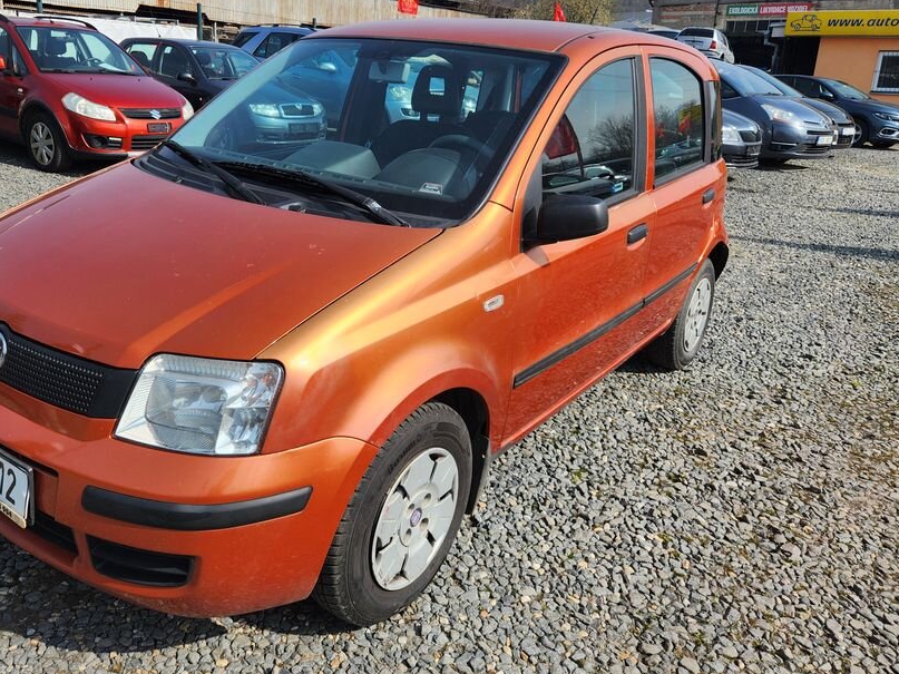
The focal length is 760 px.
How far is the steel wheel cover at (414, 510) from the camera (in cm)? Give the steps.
Edges: (443, 448), (386, 590)
Physical size: about 37.0 cm
Size in the image = sqrt((443 - 386)^2 + (590 - 448)^2) = 153 px
Distance from the camera = focal length * physical size / size in the image = 760 * 37.0 / 153 = 183.8 cm
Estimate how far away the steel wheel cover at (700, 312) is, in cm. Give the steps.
Edges: (704, 277), (693, 355)
Physical size: about 37.1 cm
Size in the image = sqrt((704 - 693)^2 + (355 - 277)^2) = 79 px
Distance from the camera = focal length * physical size / size in the image = 760 * 37.1 / 79 = 356.9 cm
